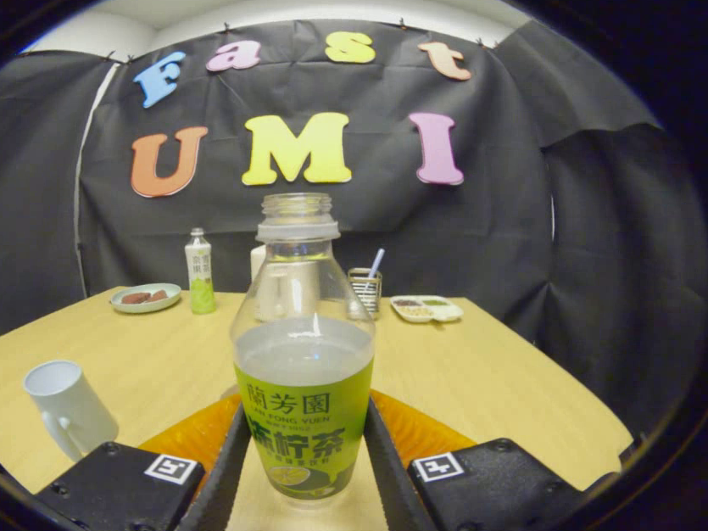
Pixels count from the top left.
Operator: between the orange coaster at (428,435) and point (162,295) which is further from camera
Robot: point (162,295)
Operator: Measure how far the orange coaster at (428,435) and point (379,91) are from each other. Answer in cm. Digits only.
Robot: 98.0
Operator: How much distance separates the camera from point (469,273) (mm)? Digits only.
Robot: 804
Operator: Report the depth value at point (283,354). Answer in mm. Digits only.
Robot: 90
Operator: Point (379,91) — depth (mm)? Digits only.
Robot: 723
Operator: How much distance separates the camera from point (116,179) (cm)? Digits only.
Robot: 68.4
